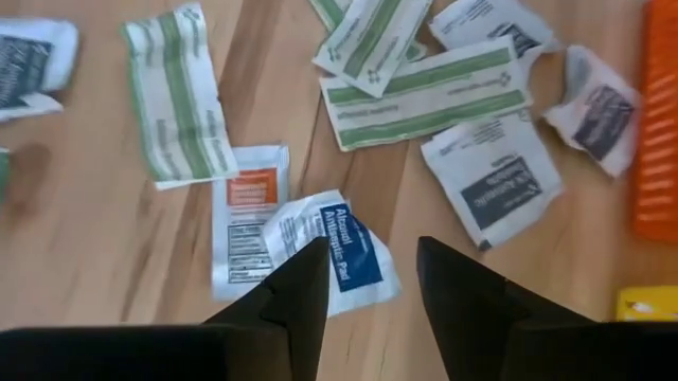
Operator: Give me the depth of point (652, 215).
Robot: About 14.8 cm.
Operator: What's the range from the camera to point (97, 62)?
Robot: About 14.5 cm.
Operator: More than 31 cm between the camera and point (19, 296)? True or false?
Robot: False.
Operator: I'm checking: point (191, 316) further than 6 cm from the camera? True or false?
Robot: True.
Operator: What depth does the camera see point (340, 216) at?
Robot: About 14.4 cm.
Operator: How far into the scene is point (374, 68), counting from the camera?
Robot: About 15.4 cm.
